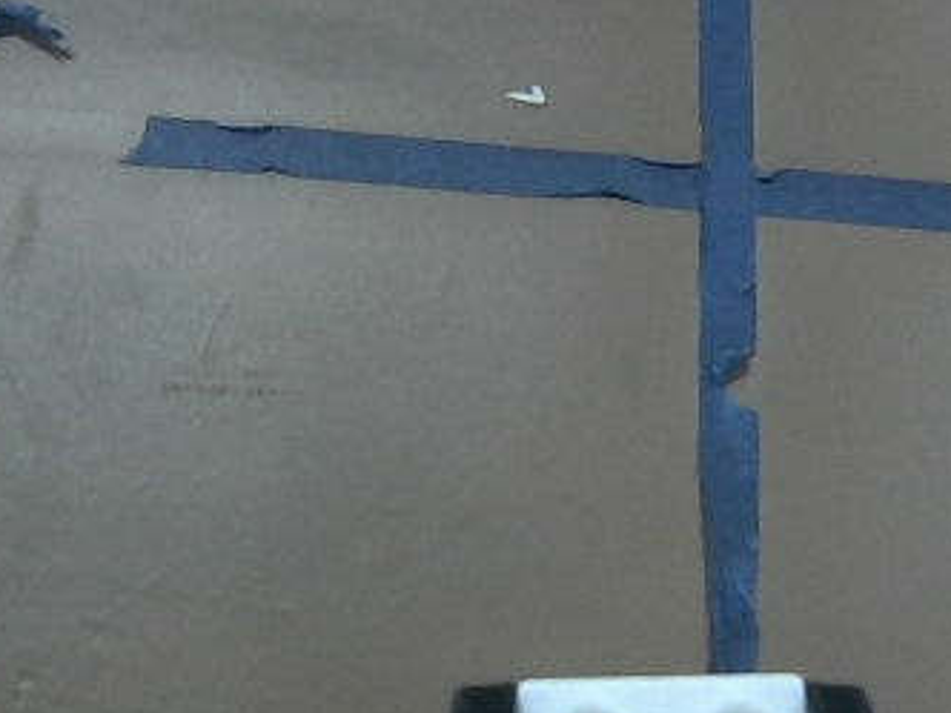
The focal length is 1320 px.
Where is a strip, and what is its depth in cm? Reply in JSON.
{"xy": [336, 156], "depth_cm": 23.3}
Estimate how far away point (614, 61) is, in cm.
24.6
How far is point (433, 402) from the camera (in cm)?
21.3
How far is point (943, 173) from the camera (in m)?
0.238
